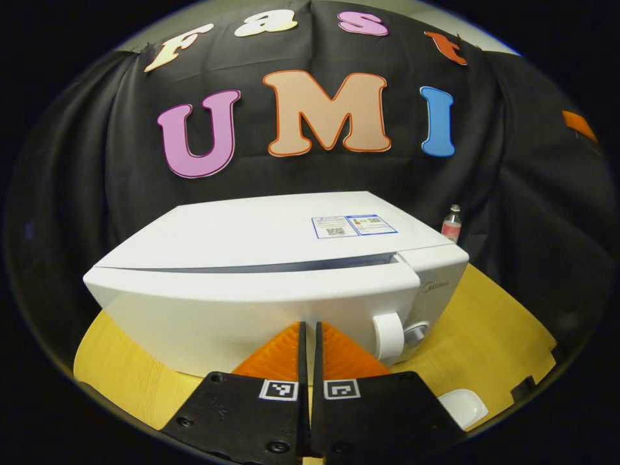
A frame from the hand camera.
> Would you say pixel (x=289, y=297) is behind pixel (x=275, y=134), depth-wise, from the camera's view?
no
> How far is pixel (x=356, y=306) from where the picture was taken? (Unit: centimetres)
12.9
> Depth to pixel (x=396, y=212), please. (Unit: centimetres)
24.1
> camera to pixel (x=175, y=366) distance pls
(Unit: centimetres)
18.6
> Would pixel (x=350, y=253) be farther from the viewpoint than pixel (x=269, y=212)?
no
